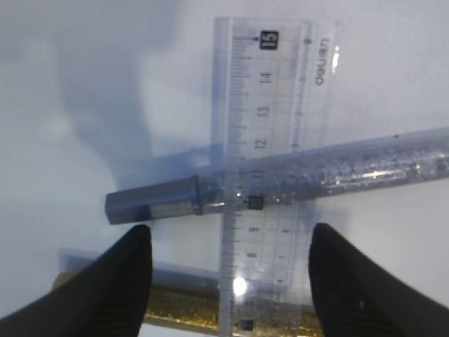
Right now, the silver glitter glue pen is 6.5 cm from the gripper tips.
